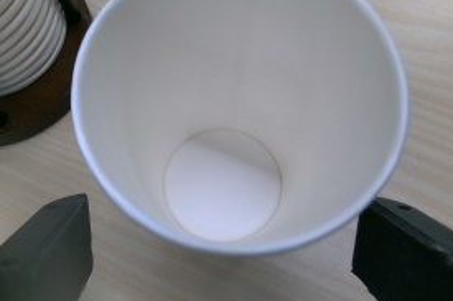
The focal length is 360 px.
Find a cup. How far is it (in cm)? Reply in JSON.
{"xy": [241, 106], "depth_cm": 14.9}
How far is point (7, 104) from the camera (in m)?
0.168
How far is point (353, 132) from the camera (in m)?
0.100
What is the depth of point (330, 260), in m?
0.155
